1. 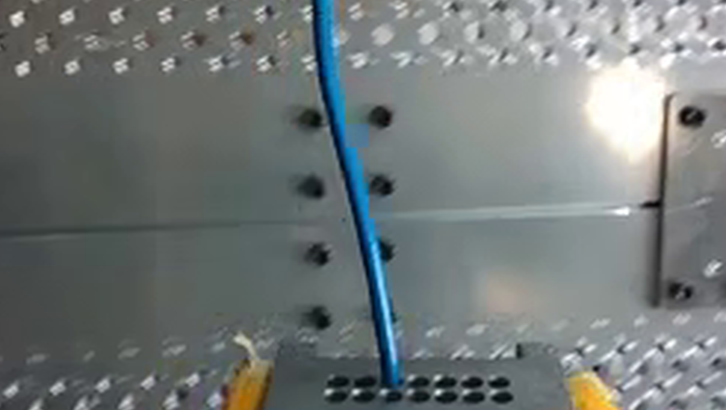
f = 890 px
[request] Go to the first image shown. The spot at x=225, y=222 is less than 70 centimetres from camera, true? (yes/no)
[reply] Yes.
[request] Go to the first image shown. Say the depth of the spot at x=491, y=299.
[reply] 41.0 centimetres.
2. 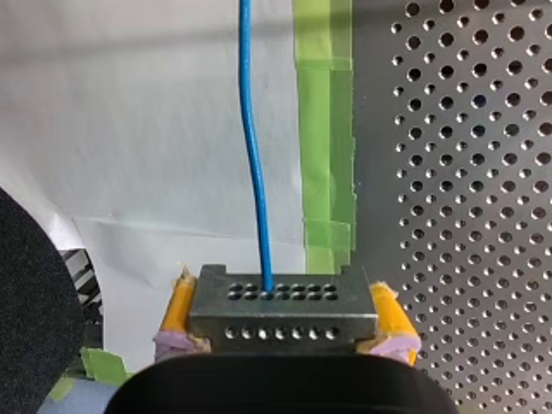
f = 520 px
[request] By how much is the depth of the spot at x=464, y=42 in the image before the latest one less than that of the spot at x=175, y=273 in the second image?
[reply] 13.2 centimetres.
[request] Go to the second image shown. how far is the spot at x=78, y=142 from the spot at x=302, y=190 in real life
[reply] 22.4 centimetres.
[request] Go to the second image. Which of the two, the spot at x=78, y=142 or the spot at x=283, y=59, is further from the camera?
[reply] The spot at x=78, y=142.
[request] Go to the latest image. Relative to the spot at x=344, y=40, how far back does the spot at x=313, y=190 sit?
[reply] 6.0 centimetres.
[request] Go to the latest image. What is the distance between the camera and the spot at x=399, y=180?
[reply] 38.2 centimetres.
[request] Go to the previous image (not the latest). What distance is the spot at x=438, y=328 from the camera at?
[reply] 41.1 centimetres.
